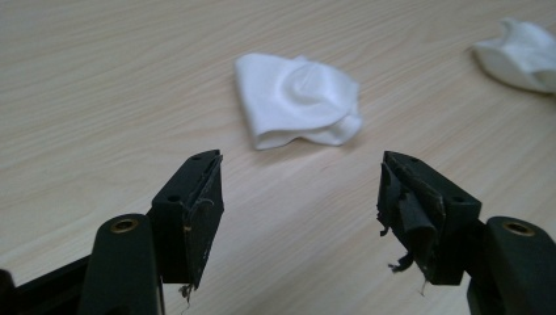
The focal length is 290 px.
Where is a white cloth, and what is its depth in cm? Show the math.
Location: (298, 95)
Edge pixels: (242, 102), (357, 96)
Apparent span = sqrt((357 - 242)**2 + (102 - 96)**2) = 115 px
True span ~ 8.2 cm
Distance from the camera = focal length * true span / apparent span = 290 * 8.2 / 115 = 20.7 cm
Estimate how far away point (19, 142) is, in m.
0.18
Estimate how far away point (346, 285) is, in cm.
14.2
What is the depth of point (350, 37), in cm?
27.5
